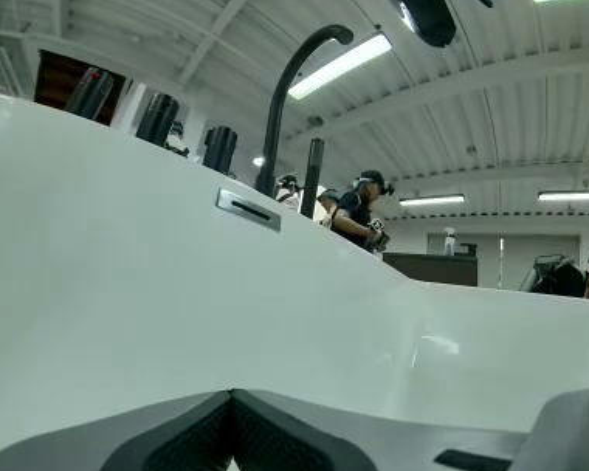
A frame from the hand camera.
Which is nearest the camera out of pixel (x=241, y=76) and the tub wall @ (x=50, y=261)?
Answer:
the tub wall @ (x=50, y=261)
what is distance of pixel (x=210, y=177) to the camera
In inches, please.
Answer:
11.1 in
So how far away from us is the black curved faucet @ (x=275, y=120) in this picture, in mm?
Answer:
414 mm
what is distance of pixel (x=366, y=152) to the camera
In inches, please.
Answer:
148.7 in
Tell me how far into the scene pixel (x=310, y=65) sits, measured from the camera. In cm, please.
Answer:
240.1 cm
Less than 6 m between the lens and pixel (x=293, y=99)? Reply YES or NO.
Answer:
YES
